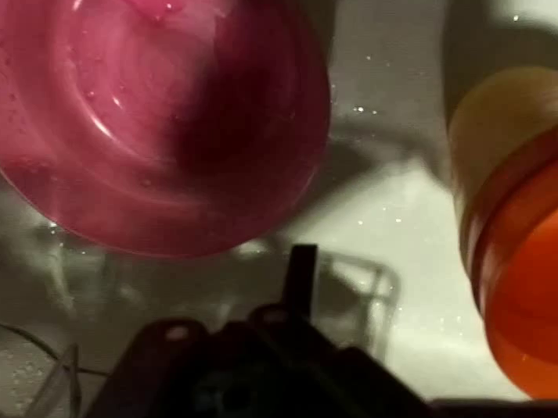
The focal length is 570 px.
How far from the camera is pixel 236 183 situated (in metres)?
0.244

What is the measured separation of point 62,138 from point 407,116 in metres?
0.139

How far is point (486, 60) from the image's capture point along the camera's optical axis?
22.3 cm

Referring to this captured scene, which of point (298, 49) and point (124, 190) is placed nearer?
point (298, 49)

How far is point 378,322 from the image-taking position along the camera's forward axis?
28.0 centimetres

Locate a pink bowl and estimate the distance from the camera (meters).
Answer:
(145, 86), 0.236 meters

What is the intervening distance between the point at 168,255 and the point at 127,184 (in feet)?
0.155

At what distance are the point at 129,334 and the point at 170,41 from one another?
0.464 ft

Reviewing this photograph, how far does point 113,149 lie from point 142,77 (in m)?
0.034

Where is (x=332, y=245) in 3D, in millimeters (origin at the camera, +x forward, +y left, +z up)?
(267, -25, -17)

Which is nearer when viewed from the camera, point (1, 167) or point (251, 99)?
point (1, 167)

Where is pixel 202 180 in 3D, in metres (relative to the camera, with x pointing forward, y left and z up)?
(0.251, 0.032, 0.012)

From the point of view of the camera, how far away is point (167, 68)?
0.232 metres

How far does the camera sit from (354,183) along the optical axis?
0.252 metres

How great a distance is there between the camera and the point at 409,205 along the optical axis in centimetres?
25.5

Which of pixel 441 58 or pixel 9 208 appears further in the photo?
pixel 9 208

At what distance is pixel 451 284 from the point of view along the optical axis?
270 millimetres

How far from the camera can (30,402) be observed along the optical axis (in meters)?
0.247
